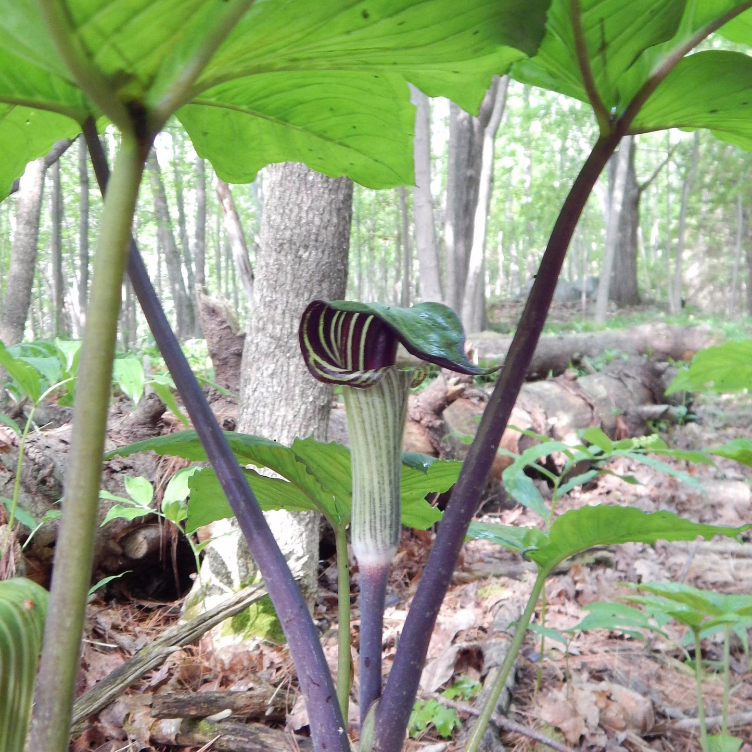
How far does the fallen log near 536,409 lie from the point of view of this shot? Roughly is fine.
Roughly 91 inches.
